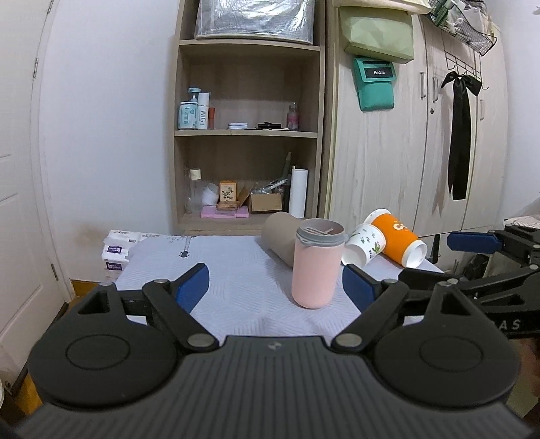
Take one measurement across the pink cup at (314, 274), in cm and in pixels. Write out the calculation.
Actual span ~ 12.2 cm
Edge pixels: (310, 308), (323, 219)
Span in the image = sqrt((323 - 310)**2 + (308 - 219)**2) = 90 px
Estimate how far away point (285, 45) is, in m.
0.69
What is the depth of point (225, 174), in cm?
105.7
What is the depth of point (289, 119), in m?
1.01
